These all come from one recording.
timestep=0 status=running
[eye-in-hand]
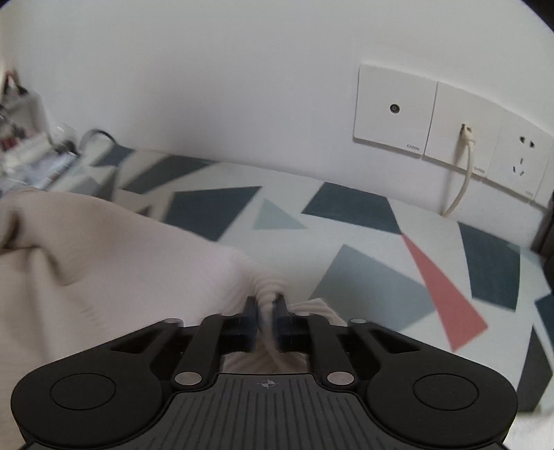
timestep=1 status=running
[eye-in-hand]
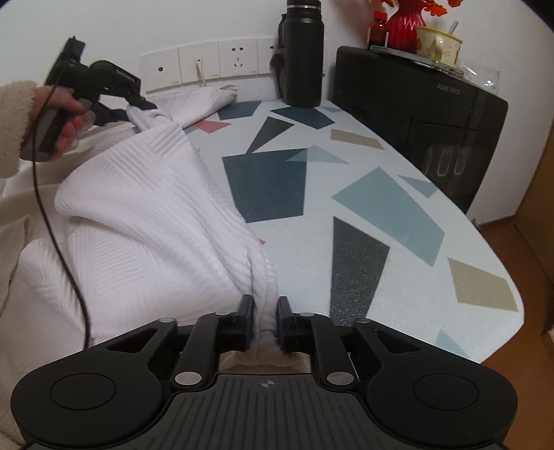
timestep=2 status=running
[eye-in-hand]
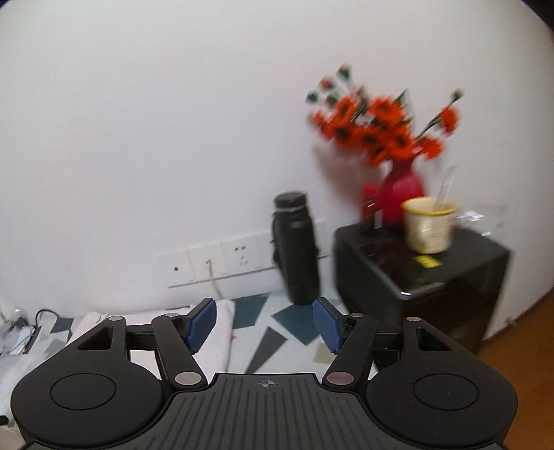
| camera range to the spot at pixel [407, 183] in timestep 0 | 272 mm |
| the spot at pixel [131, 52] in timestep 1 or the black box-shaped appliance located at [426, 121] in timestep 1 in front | The black box-shaped appliance located at [426, 121] in timestep 1 |
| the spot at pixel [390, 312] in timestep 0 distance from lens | 176 mm |
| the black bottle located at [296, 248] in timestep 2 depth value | 546 mm |
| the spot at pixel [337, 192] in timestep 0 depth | 294 mm |
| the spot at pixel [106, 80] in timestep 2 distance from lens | 465 mm |
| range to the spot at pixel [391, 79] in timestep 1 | 339 mm |
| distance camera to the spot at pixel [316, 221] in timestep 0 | 258 mm |
